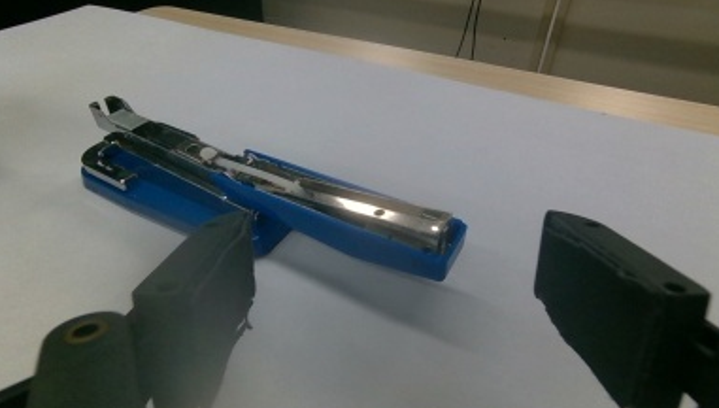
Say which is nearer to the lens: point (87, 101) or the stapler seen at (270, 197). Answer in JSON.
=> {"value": "stapler seen at (270, 197)"}
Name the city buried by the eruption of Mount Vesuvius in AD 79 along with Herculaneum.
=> Pompeii
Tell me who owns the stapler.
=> I can't tell who owns it from the photo.
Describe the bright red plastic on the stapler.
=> The stapler's plastic is blue, not red.
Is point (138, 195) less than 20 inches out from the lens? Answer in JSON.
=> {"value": true}
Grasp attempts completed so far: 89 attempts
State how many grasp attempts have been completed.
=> 89 attempts
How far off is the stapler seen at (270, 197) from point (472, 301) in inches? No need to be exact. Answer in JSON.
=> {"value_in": 4}
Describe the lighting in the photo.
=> Fairly dim, with soft shadows
